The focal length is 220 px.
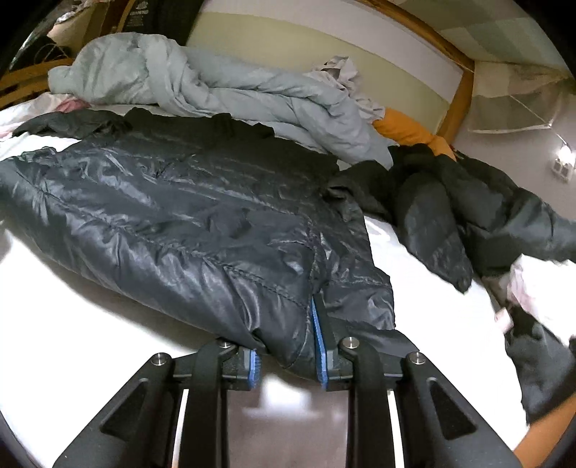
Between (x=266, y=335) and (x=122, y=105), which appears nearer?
(x=266, y=335)

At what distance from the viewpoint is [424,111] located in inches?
34.33

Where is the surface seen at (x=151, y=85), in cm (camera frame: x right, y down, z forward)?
(-48.0, -56.1, 52.4)

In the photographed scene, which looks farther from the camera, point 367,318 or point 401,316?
point 401,316

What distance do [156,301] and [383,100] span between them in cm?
122.5

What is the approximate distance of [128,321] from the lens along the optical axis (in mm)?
114

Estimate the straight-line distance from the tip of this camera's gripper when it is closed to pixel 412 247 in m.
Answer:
0.28

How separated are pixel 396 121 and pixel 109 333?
1.09 metres

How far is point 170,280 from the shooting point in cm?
9.5

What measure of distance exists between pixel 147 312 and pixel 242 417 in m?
0.09

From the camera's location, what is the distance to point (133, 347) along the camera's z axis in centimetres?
10.4

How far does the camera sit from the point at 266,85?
0.60 meters

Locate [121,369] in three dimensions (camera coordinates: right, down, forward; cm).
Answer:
(-9.9, 7.6, 8.9)

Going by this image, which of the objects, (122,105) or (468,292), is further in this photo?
(122,105)

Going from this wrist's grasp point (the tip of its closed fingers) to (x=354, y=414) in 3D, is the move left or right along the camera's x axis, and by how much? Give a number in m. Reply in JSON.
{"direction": "right", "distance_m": 0.017}

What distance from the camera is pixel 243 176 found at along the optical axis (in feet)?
0.92

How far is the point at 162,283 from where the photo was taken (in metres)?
0.10

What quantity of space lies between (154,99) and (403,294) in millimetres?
928

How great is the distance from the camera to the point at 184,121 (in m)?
0.36

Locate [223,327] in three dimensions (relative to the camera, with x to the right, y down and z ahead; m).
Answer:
(-0.028, 0.037, 0.089)

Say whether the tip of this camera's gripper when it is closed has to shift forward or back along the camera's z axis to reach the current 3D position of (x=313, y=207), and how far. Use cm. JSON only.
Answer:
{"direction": "forward", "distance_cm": 15.1}

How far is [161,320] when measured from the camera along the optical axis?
12.7 cm

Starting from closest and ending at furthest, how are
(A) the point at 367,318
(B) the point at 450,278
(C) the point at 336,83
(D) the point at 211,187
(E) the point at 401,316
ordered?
(A) the point at 367,318
(E) the point at 401,316
(D) the point at 211,187
(B) the point at 450,278
(C) the point at 336,83

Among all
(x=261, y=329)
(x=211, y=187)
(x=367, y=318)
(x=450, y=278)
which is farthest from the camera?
(x=450, y=278)

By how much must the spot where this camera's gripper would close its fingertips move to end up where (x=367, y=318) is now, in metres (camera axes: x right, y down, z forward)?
(0.054, 0.015, 0.011)

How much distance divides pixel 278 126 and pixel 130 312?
2.325 ft

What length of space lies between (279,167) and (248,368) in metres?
0.33
